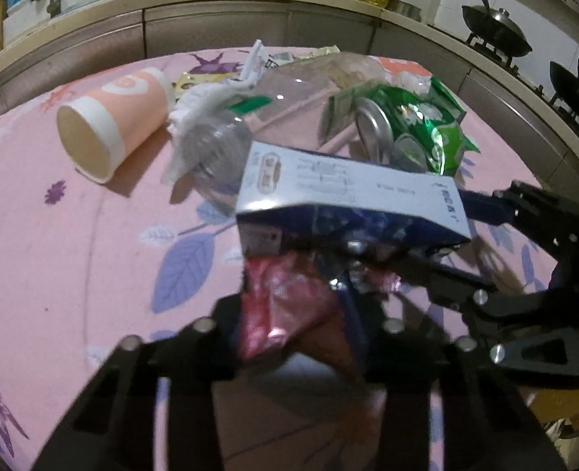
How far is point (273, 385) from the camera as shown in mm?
107

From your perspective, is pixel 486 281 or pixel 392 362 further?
pixel 486 281

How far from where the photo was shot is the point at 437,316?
0.445 ft

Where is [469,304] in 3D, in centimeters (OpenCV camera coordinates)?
(7.7, 3.1, 8.6)

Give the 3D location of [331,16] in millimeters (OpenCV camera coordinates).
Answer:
(119, -653, 533)

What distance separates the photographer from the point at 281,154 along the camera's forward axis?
113mm

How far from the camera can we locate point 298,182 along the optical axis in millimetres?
106

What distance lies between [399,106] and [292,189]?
4.68 inches

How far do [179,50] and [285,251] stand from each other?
0.582 metres

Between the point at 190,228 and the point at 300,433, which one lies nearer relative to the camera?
the point at 300,433

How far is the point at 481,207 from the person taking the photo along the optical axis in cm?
12.0

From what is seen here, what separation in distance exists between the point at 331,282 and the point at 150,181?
13.6 cm

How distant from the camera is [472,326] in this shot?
0.263 ft

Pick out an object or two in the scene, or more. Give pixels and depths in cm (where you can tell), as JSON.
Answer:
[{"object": "crinkled pink foil wrapper", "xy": [282, 308], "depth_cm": 9.8}, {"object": "pink tablecloth", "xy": [90, 247], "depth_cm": 12.2}, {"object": "crumpled clear plastic bottle", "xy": [216, 145]}]

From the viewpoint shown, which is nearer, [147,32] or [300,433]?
[300,433]

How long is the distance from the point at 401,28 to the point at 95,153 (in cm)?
90.8

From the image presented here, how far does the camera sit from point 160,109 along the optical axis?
151 millimetres
